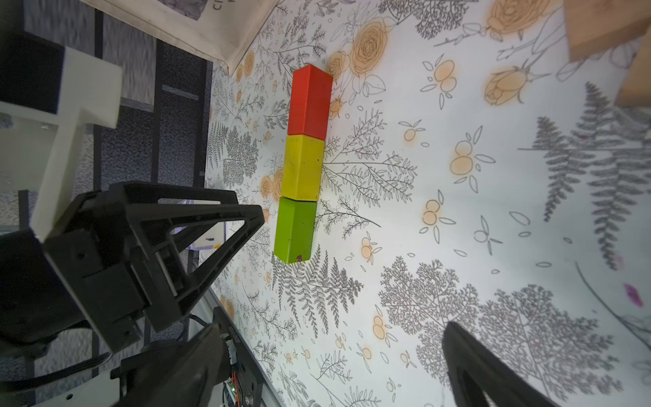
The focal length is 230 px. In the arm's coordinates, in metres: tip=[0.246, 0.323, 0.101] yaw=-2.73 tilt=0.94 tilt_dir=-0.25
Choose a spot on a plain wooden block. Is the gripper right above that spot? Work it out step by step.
Plain wooden block: pixel (591, 31)
Spot straight below the gripper: (428, 289)
Offset right in the image ≈ 0.077 m
Offset up in the image ≈ 0.120 m
Image right, in the arm's axes = (cos(yaw), sin(yaw)) = (cos(-2.73), sin(-2.73)) = (-0.916, -0.400)
Image up, in the arm's axes = (-sin(yaw), cos(yaw)) = (0.400, -0.916)
Move = offset right × image right + offset up × image up = 0.077 × (-0.916, -0.400) + 0.120 × (0.400, -0.916) = (-0.023, -0.141) m
Goal = tip + move = (0.246, 0.323) + (-0.023, -0.141) = (0.223, 0.182) m
Distance to move = √((-0.023)² + (-0.141)²) = 0.143 m
Lined up (within 0.02 m)? 0.143 ≥ 0.02, so no
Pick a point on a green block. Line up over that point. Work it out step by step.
Green block: pixel (297, 212)
Spot straight below the gripper: (428, 289)
Offset right in the image ≈ -0.120 m
Offset up in the image ≈ 0.050 m
Image right, in the arm's axes = (cos(yaw), sin(yaw)) = (cos(-2.73), sin(-2.73)) = (-0.916, -0.400)
Image up, in the arm's axes = (-sin(yaw), cos(yaw)) = (0.400, -0.916)
Move = offset right × image right + offset up × image up = -0.120 × (-0.916, -0.400) + 0.050 × (0.400, -0.916) = (0.130, 0.002) m
Goal = tip + move = (0.246, 0.323) + (0.130, 0.002) = (0.376, 0.325) m
Distance to move = √(0.130² + 0.002²) = 0.130 m
Lined up already (within 0.02 m)? 0.130 ≥ 0.02, so no
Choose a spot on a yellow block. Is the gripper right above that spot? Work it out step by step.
Yellow block: pixel (303, 147)
Spot straight below the gripper: (428, 289)
Offset right in the image ≈ -0.106 m
Offset up in the image ≈ 0.109 m
Image right, in the arm's axes = (cos(yaw), sin(yaw)) = (cos(-2.73), sin(-2.73)) = (-0.916, -0.400)
Image up, in the arm's axes = (-sin(yaw), cos(yaw)) = (0.400, -0.916)
Move = offset right × image right + offset up × image up = -0.106 × (-0.916, -0.400) + 0.109 × (0.400, -0.916) = (0.141, -0.057) m
Goal = tip + move = (0.246, 0.323) + (0.141, -0.057) = (0.387, 0.266) m
Distance to move = √(0.141² + (-0.057)²) = 0.152 m
Lined up (within 0.02 m)? 0.152 ≥ 0.02, so no
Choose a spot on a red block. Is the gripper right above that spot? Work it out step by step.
Red block: pixel (310, 82)
Spot straight below the gripper: (428, 289)
Offset right in the image ≈ -0.094 m
Offset up in the image ≈ 0.164 m
Image right, in the arm's axes = (cos(yaw), sin(yaw)) = (cos(-2.73), sin(-2.73)) = (-0.916, -0.400)
Image up, in the arm's axes = (-sin(yaw), cos(yaw)) = (0.400, -0.916)
Move = offset right × image right + offset up × image up = -0.094 × (-0.916, -0.400) + 0.164 × (0.400, -0.916) = (0.152, -0.113) m
Goal = tip + move = (0.246, 0.323) + (0.152, -0.113) = (0.398, 0.210) m
Distance to move = √(0.152² + (-0.113)²) = 0.189 m
Lined up (within 0.02 m)? 0.189 ≥ 0.02, so no
